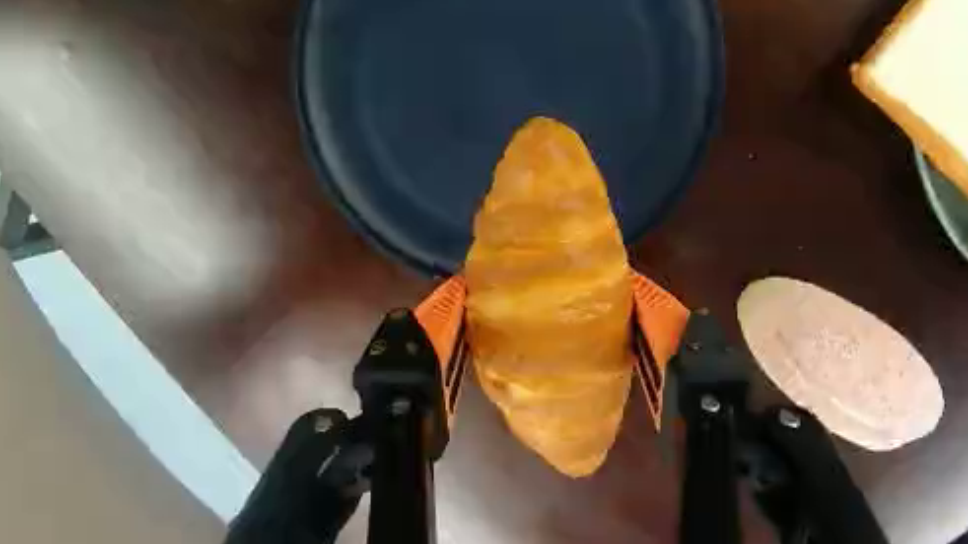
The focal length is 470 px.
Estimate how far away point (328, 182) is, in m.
0.300
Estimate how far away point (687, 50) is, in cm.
26.9
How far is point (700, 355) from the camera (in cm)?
12.8
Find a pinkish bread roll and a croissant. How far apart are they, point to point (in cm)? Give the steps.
Pinkish bread roll: at (840, 363), depth ≈ 22.8 cm
Croissant: at (549, 274), depth ≈ 15.1 cm
Difference in the image plane ≈ 15.2 cm
Depth difference = 22.8 − 15.1 = 7.7 cm
Total distance = √(difference in the image plane² + depth difference²) = √(15.2² + 7.7²) = 17.0 cm
